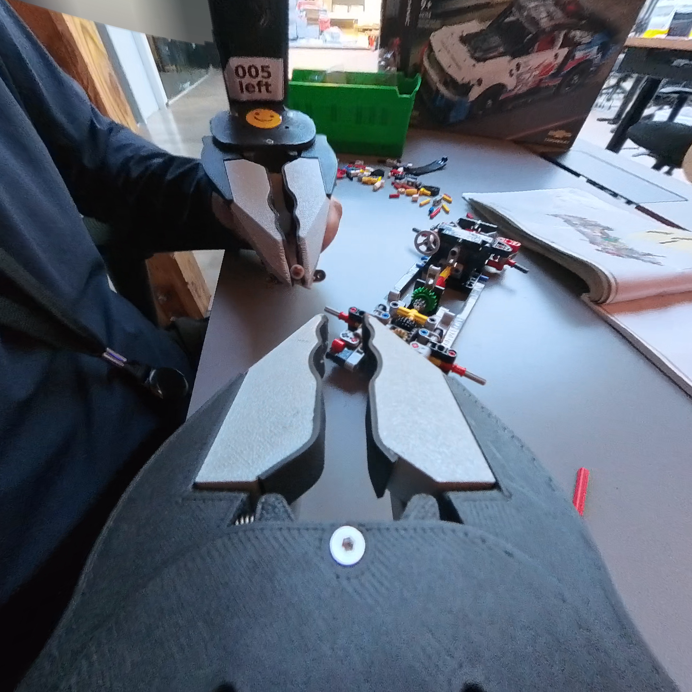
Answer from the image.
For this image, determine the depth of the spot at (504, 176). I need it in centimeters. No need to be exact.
~51cm.
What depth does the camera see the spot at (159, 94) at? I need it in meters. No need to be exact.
~4.05m.
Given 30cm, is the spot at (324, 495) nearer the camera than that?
Yes.
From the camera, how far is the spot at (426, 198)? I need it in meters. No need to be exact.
~0.44m.
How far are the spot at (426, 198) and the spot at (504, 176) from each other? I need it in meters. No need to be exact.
~0.18m.
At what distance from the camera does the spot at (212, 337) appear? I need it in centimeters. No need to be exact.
~24cm.
